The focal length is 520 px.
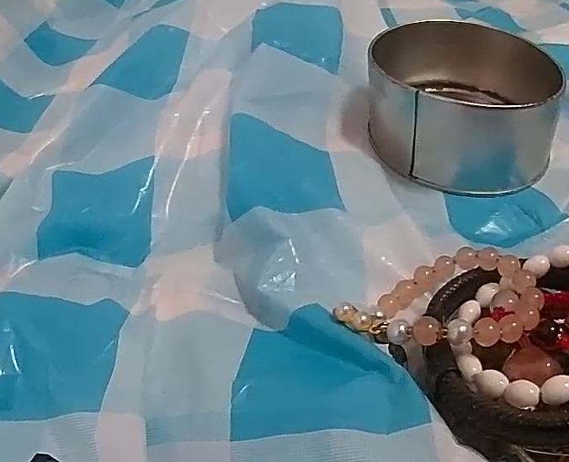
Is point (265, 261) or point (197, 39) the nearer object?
point (265, 261)

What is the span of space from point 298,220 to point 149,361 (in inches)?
3.09

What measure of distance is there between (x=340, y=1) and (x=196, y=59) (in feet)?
0.331

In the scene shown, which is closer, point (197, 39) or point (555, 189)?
point (555, 189)

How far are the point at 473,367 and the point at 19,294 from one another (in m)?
0.157

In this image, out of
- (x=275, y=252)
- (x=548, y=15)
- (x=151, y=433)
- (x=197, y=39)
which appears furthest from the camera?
(x=548, y=15)

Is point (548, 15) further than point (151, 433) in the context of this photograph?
Yes

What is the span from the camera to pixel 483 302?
5.91 inches

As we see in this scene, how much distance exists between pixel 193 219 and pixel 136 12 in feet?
0.910

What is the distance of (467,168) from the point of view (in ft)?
0.735

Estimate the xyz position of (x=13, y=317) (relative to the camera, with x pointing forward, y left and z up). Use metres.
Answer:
(0.164, 0.096, -0.028)

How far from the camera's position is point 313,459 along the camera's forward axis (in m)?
0.121

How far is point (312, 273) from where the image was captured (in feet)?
0.594

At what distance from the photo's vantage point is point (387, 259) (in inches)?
7.36

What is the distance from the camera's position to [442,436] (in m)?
0.117

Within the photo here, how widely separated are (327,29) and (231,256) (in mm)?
159

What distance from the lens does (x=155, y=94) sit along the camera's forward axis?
0.906 ft

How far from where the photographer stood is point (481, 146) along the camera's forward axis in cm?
21.4

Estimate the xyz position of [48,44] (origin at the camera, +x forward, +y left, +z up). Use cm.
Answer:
(37.0, 18.6, 15.7)

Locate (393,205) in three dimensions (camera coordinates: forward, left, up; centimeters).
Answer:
(21.0, -4.5, 1.1)

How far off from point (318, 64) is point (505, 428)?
20.9 cm

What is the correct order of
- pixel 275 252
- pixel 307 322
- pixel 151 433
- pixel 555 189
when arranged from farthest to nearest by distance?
pixel 555 189 → pixel 275 252 → pixel 307 322 → pixel 151 433

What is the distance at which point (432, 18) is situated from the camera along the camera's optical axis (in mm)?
381
